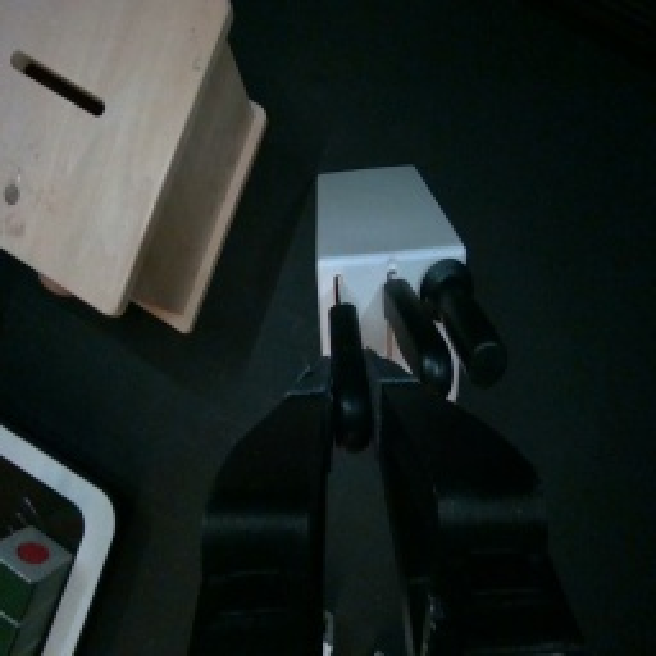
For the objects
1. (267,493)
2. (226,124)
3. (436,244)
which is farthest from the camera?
(226,124)

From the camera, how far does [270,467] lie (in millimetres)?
81

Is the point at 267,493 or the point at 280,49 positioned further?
the point at 280,49

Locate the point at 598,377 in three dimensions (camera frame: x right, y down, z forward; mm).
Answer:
(199, 27, 293)

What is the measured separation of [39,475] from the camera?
292mm

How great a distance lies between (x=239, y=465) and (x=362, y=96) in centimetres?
29.4

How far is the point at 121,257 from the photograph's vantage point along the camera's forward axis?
21.4cm

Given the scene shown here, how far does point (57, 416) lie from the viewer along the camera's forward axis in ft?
1.074

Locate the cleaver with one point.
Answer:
(349, 347)

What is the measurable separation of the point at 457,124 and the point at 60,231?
279mm

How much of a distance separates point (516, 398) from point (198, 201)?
252mm

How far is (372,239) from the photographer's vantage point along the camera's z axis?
0.199m

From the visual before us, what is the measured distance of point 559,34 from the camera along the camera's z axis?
1.025 ft

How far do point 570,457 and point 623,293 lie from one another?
0.100 meters

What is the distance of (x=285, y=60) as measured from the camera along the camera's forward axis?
0.330 meters

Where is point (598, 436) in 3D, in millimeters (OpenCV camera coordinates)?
(197, 59, 290)

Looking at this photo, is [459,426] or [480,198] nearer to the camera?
[459,426]

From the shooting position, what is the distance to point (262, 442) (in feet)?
0.292
